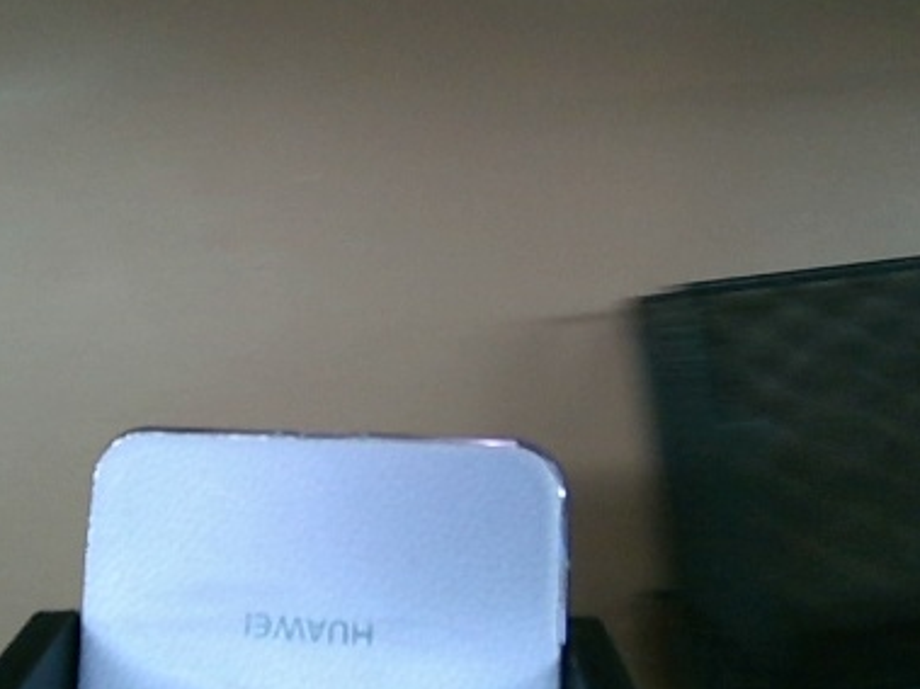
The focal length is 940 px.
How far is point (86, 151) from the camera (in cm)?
44.3
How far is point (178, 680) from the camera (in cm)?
14.0
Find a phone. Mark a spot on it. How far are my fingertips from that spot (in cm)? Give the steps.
Where the fingertips would meet: at (325, 651), depth ≈ 16.4 cm
Phone: at (324, 615), depth ≈ 14.0 cm
Forward = object depth − fingertip depth = 14.0 − 16.4 = -2.4 cm
Right of the fingertips ≈ 0.1 cm
Down from the fingertips ≈ -1.4 cm
Straight-line distance = √(forward² + right² + down²) = √((-2.4)² + 0.1² + (-1.4)²) = 2.8 cm
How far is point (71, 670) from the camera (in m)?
0.147
